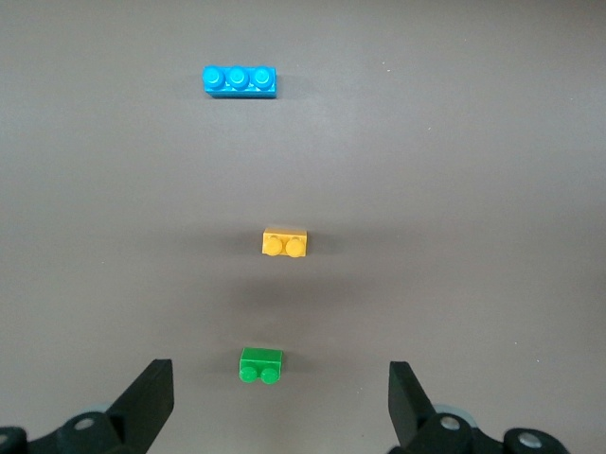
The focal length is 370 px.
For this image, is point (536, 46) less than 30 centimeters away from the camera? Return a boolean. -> false
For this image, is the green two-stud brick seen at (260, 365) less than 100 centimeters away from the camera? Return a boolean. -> true
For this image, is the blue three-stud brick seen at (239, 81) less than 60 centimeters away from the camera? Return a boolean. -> true
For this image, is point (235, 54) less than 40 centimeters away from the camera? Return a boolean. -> false
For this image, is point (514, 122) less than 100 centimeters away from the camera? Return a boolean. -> true
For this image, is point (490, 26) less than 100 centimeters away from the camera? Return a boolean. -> true
